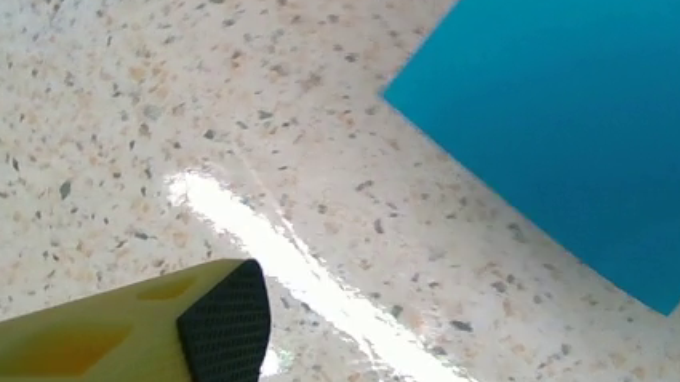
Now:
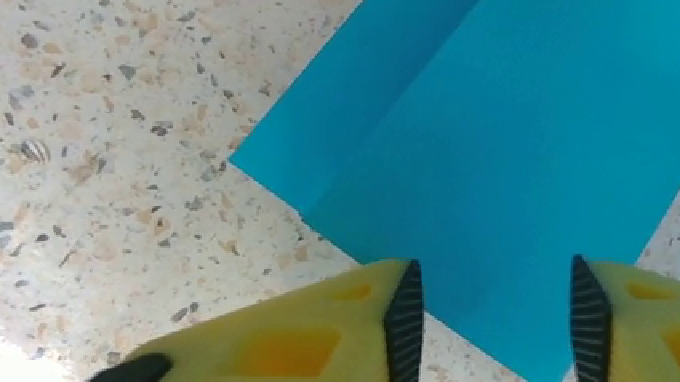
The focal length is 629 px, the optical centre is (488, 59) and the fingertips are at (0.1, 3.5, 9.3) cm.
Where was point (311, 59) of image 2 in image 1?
[450, 7]
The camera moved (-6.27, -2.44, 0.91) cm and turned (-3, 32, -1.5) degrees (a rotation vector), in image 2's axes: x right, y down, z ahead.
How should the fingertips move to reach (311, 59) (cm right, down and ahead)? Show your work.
Match in image 1: (450, 7)
Lens distortion: small
Corrected for the turn = (450, 7) rotated by (3, -32, 1.5) degrees = (41, -50)
Shift in x = 41 - 311 = -270 px
Pixels from centre = 41 - 488 = -447 px
Depth = (focal length * move right - pixels from centre * move ahead) / shift = (629 * (-6.27) - (-447) * 0.91) / (-270) = (-3943.83 - (-406.77)) / (-270) = -3537.06 / (-270) = 13.1 cm
Right of the camera = (x - centre x) * depth / focal length = (311 - 488) * 13.1 / 629 = -3.7 cm
Down from the camera = (y - centre y) * depth / focal length = (59 - 59) * 13.1 / 629 = 0.0 cm
Offset = (right, down, depth) - fingertips = (-3.7, 0.0, 13.1) - (0.1, 3.5, 9.3) = (-3.8, -3.5, 3.8) cm
Between the fingers? no
